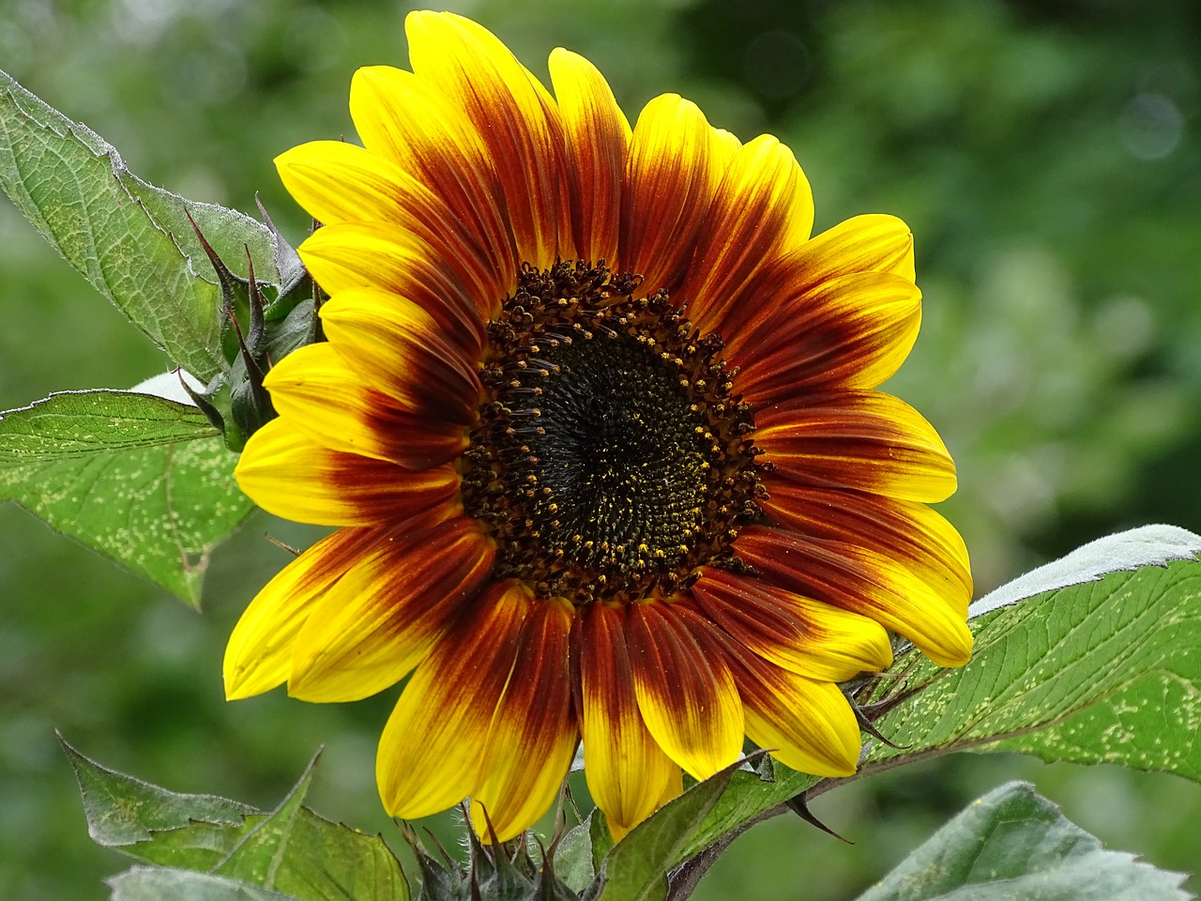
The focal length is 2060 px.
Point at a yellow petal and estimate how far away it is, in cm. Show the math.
Pixel: (501, 124)
Endpoints: (441, 13), (569, 253)
Size in pixels = sqrt((569 - 441)^2 + (253 - 13)^2) = 272 px
Physical size ≈ 4.0 cm
Distance from the camera = focal length * physical size / size in pixels = 2060 * 4.0 / 272 = 30.3 cm
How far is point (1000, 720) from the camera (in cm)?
30.6
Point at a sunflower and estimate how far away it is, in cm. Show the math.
Pixel: (591, 445)
Endpoints: (429, 12), (706, 775)
Size in pixels = sqrt((706 - 429)^2 + (775 - 12)^2) = 812 px
Physical size ≈ 11.9 cm
Distance from the camera = focal length * physical size / size in pixels = 2060 * 11.9 / 812 = 30.2 cm
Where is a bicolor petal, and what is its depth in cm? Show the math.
Pixel: (450, 709)
Endpoints: (398, 815), (513, 584)
Size in pixels = sqrt((513 - 398)^2 + (815 - 584)^2) = 258 px
Physical size ≈ 3.5 cm
Distance from the camera = focal length * physical size / size in pixels = 2060 * 3.5 / 258 = 27.9 cm
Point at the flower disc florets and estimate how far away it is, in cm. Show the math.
Pixel: (605, 440)
Endpoints: (562, 262), (644, 596)
Size in pixels = sqrt((644 - 562)^2 + (596 - 262)^2) = 344 px
Physical size ≈ 5.4 cm
Distance from the camera = focal length * physical size / size in pixels = 2060 * 5.4 / 344 = 32.3 cm
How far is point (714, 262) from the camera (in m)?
0.321
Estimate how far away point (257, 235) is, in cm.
29.3
